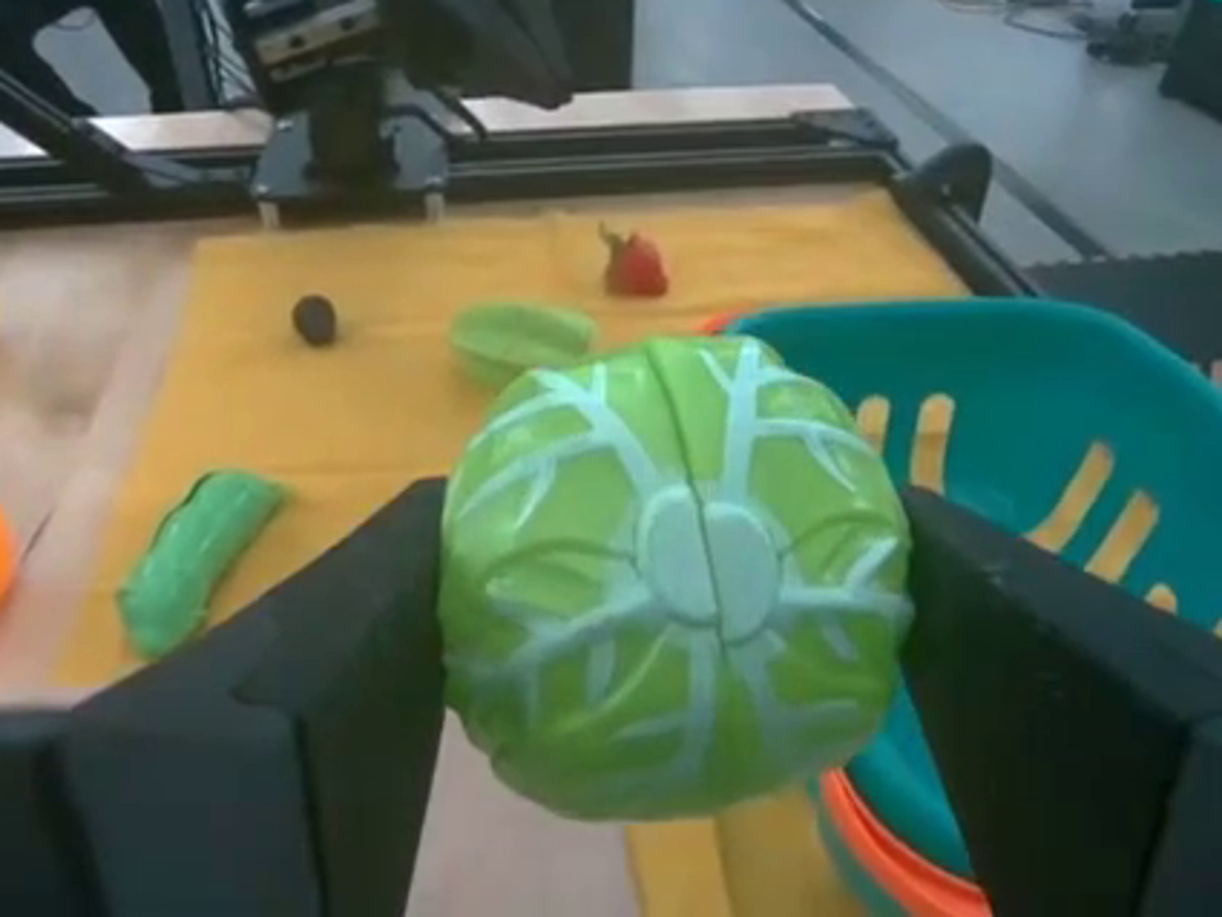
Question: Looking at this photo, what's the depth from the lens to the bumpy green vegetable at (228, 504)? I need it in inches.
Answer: around 14.6 inches

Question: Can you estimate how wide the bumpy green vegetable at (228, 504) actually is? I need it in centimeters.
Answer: around 2.9 centimeters

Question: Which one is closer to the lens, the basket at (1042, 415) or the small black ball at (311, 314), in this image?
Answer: the basket

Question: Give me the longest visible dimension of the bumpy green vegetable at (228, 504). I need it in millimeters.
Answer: around 79 millimeters

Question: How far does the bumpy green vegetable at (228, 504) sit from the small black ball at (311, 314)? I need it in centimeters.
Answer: around 14.4 centimeters

